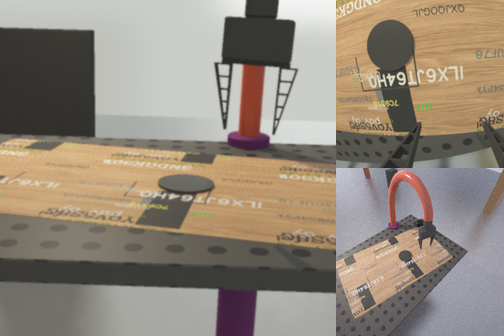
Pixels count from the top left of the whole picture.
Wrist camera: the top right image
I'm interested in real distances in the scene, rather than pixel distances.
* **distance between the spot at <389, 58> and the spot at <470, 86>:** 0.15 metres
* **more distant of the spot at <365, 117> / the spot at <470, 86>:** the spot at <365, 117>
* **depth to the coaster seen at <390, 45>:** 0.22 metres
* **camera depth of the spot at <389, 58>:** 0.23 metres
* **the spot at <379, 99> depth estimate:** 0.27 metres
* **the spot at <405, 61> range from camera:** 0.23 metres
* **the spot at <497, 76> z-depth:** 0.21 metres
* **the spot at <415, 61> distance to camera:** 0.23 metres
